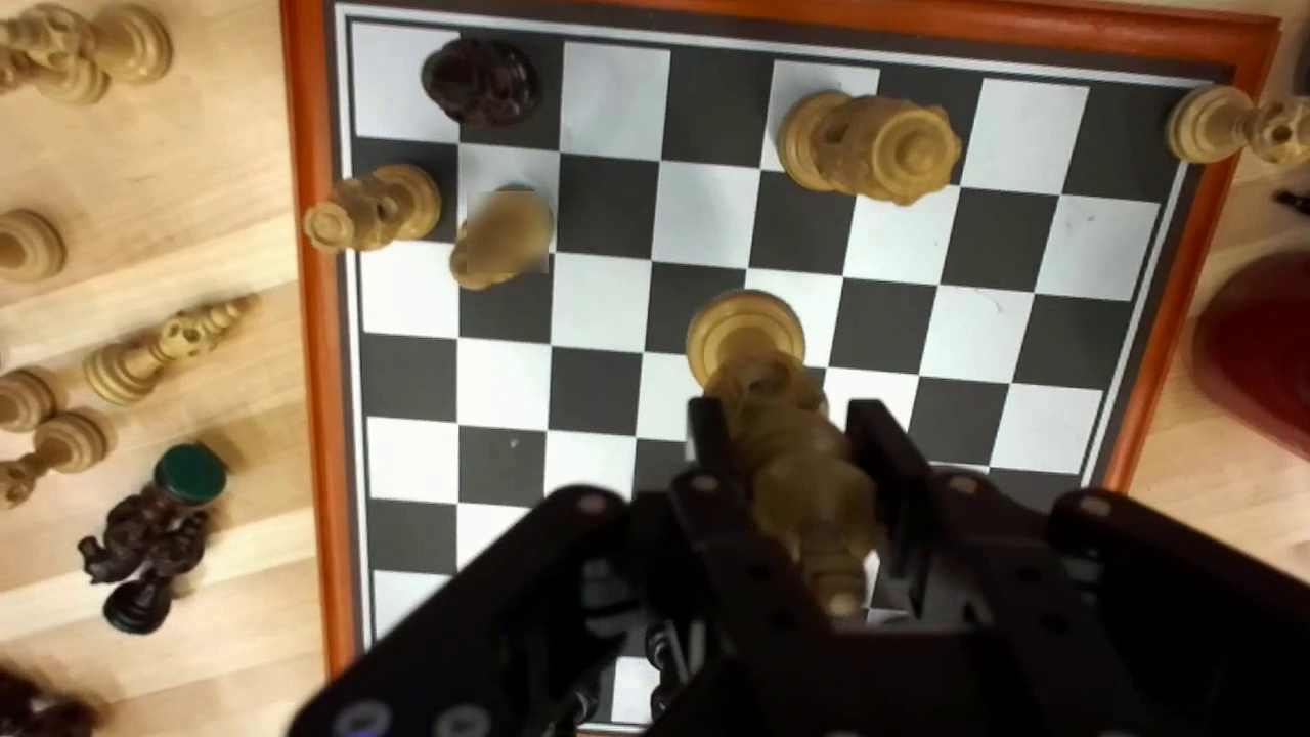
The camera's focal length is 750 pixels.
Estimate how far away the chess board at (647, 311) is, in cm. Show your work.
True size ≈ 37.6 cm
Endpoints: (307, 334), (1195, 276)
Size in pixels = √((1195 − 307)² + (334 − 276)²) = 890 px
Distance from the camera = focal length × true size / size in pixels = 750 × 37.6 / 890 = 31.7 cm
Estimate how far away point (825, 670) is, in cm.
7.7
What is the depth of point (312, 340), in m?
0.33
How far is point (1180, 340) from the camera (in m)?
0.33
